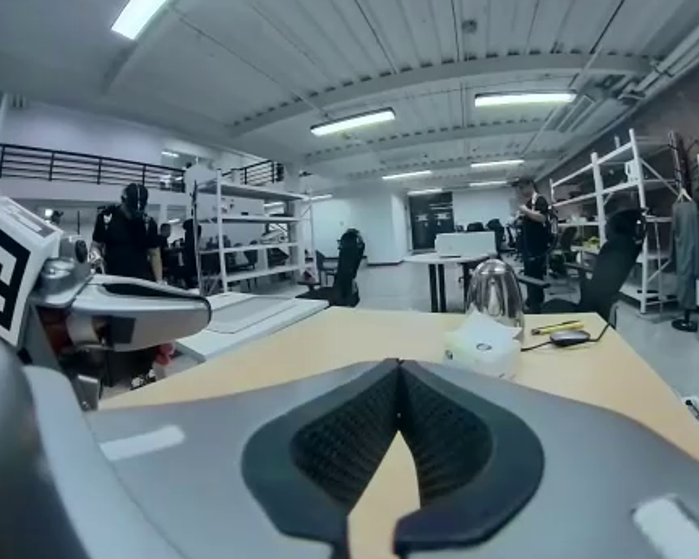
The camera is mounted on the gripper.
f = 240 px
(1) Can you estimate how far the surface at 318,263 is from the surface at 300,354? Reply in plain English.
Solution: Estimated: 4.31 m.
(2) In this image, which is closer: the surface at 323,28 or the surface at 584,256? Reply in plain English.
Solution: Pretty sure it's the surface at 323,28.
(3) What's the camera's distance to the surface at 300,354? Reply in plain English.
Solution: Depth: 0.68 m.
(4) Camera distance of the surface at 428,248? Reply in plain English.
Solution: Close to 5.00 m.
(5) What depth does the camera see the surface at 318,263 at? Reply in plain English.
Solution: The depth is 4.93 m.
